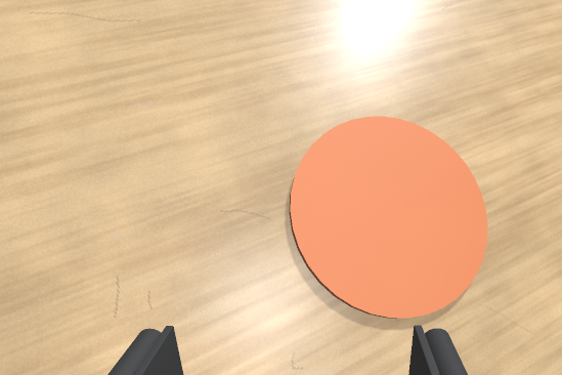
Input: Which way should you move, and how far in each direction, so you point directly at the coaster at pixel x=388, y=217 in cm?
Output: right by 3.8, up by 1.1
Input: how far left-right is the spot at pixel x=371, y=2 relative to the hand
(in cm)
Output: right by 3.3
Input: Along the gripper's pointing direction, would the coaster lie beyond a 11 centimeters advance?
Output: No.
